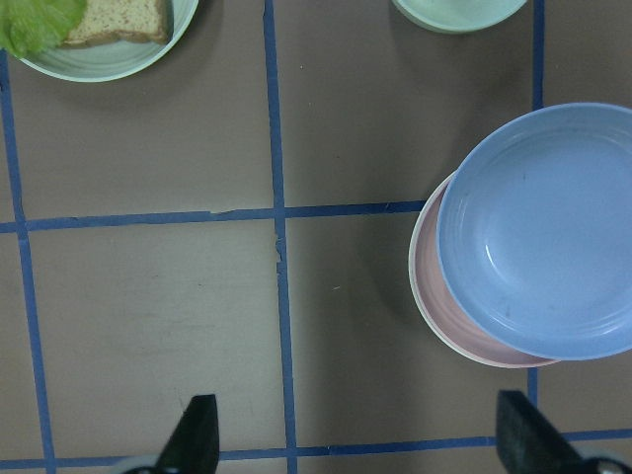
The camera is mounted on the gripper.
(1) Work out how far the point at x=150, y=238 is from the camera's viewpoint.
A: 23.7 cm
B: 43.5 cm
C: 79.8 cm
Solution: B
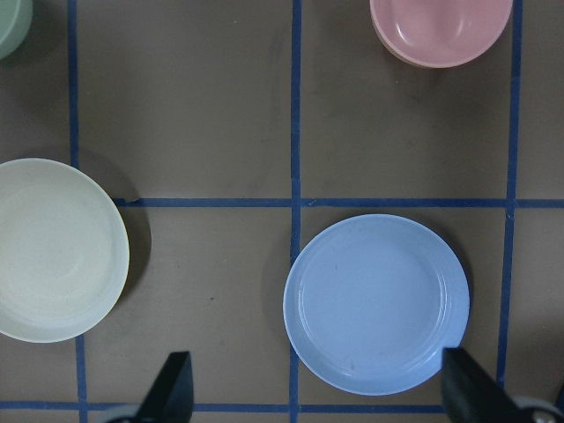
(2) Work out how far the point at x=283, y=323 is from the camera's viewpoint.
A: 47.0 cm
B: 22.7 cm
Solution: A
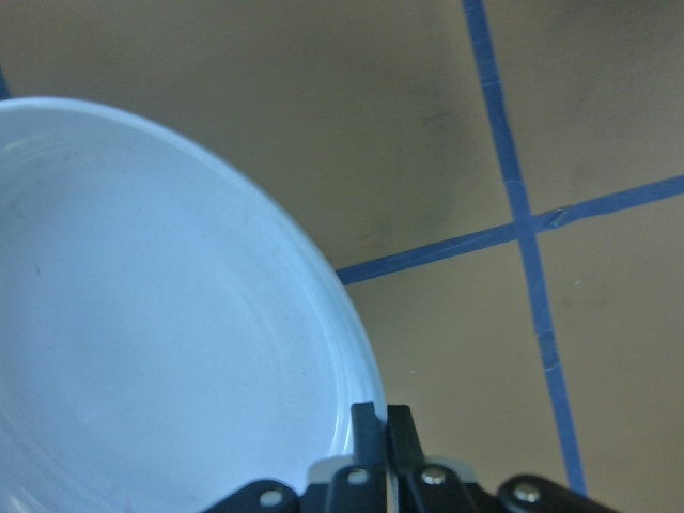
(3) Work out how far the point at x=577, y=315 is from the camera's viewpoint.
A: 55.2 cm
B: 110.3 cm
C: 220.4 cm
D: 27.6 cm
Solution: D
